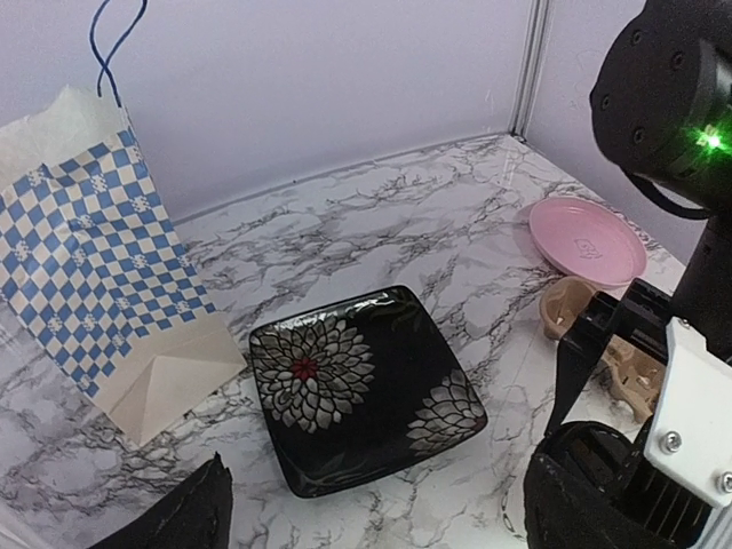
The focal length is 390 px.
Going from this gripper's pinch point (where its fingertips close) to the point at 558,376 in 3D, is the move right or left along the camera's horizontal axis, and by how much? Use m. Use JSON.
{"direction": "right", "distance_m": 0.092}

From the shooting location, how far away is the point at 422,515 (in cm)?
29.3

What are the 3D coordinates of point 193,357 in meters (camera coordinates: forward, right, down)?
(0.345, -0.175, 0.073)

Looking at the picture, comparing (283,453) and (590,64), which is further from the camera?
(590,64)

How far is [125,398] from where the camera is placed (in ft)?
0.951

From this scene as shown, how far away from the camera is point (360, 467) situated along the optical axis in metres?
0.311

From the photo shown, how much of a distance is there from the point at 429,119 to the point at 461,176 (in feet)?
0.511

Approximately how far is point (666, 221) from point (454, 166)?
1.408 feet

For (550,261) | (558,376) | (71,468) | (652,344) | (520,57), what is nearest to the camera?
(652,344)

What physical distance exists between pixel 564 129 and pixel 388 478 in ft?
2.534

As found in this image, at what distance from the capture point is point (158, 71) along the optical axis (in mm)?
424

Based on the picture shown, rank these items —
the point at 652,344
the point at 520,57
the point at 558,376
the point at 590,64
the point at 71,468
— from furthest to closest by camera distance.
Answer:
the point at 520,57 → the point at 590,64 → the point at 71,468 → the point at 558,376 → the point at 652,344

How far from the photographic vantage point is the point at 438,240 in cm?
53.5

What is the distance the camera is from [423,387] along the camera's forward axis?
37.1 cm

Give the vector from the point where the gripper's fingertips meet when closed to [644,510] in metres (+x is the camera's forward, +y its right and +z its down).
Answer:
(-0.015, 0.076, 0.012)

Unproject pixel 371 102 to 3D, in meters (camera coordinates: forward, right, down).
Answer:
(0.630, -0.004, -0.316)

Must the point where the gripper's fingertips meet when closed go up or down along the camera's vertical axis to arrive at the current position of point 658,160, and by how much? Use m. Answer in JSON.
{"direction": "up", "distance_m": 0.088}

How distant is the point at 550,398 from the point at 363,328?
0.715 ft

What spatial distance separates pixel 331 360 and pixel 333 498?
5.54 inches

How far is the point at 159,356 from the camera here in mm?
321

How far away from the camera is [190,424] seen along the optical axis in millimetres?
345

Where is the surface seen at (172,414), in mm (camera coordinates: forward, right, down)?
(342, -205, 135)

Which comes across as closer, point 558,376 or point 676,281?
point 558,376

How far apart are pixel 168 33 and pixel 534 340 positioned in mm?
614

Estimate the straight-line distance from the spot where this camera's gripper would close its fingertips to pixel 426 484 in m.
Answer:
0.259

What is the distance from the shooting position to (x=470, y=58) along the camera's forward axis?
25.84 inches

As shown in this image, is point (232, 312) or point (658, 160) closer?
point (658, 160)
